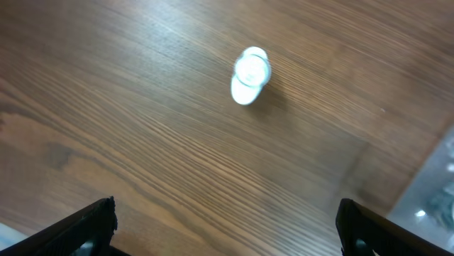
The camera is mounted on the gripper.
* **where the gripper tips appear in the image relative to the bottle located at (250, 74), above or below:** below
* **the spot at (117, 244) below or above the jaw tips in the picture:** below
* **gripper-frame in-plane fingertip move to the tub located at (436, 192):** right by 31 cm; down by 16 cm
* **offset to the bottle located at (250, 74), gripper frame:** right by 2 cm; up by 2 cm; forward by 16 cm
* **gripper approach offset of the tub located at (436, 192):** 20 cm
